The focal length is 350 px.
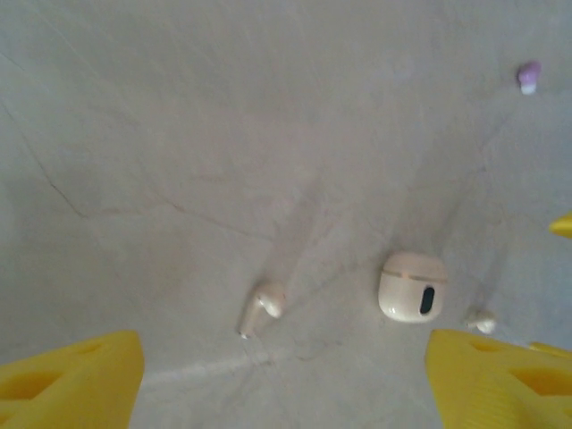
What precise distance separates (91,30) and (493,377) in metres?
0.17

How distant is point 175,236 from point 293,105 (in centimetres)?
9.4

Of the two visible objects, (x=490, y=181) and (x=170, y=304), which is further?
(x=490, y=181)

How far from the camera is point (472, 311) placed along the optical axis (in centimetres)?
29.6

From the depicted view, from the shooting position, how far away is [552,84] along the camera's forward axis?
352 millimetres

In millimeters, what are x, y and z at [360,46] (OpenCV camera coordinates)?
(49, -104, 214)

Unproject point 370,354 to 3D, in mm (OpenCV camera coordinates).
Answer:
(60, 92, 233)

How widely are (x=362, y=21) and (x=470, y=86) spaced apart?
12.1 cm

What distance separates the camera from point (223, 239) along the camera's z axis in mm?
173

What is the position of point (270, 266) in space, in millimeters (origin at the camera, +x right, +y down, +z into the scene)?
(-6, 27, 188)

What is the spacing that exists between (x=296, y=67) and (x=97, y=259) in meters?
0.14

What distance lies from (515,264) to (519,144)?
0.11 m

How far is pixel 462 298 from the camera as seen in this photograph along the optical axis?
0.29 m

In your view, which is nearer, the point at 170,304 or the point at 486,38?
the point at 170,304

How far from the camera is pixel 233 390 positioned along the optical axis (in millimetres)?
180

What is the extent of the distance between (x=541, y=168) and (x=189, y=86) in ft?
1.17

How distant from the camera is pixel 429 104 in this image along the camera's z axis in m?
0.25

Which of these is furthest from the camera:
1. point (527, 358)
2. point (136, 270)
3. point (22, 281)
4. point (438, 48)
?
point (438, 48)

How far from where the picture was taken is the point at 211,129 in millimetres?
167

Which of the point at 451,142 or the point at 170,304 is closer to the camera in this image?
the point at 170,304

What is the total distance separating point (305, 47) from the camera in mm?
193

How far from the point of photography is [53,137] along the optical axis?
134 millimetres

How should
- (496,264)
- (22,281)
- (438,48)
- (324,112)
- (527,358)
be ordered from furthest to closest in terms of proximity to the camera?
1. (496,264)
2. (438,48)
3. (324,112)
4. (22,281)
5. (527,358)
